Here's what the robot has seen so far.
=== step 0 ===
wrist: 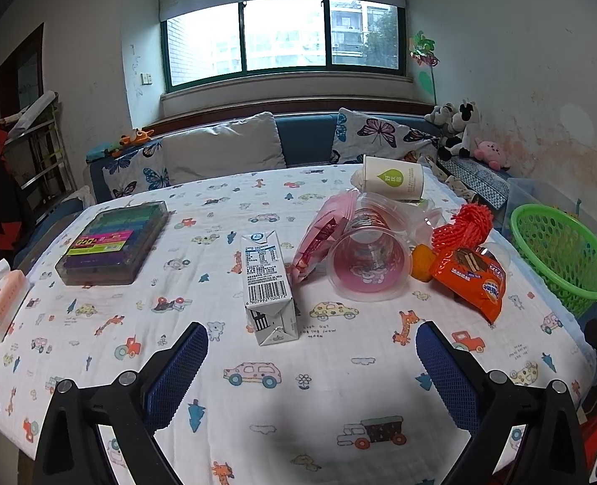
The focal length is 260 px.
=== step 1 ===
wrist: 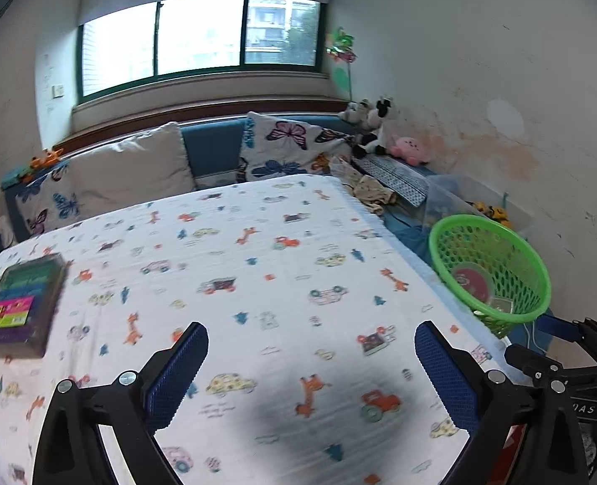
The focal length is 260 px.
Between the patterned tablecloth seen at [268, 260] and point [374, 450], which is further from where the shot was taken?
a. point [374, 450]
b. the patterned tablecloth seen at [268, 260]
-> b
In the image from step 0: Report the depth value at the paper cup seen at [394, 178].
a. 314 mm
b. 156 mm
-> a
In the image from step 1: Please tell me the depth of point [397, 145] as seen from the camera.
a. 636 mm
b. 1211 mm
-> b
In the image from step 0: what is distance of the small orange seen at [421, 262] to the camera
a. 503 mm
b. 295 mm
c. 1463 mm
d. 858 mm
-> b
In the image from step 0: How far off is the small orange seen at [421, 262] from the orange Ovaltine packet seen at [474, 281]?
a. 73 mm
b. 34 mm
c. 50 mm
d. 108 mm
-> a
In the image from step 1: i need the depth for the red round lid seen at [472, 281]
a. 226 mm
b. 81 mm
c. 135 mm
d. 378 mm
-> d
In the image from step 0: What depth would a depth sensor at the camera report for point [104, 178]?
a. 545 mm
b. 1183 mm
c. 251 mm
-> b
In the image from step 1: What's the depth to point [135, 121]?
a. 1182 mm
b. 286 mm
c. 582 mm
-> a
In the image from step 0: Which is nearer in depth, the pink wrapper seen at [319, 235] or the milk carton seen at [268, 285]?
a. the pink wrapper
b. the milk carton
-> b
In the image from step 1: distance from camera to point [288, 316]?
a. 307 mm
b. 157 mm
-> a
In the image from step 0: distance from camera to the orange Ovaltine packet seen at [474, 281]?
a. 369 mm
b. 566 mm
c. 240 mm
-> c
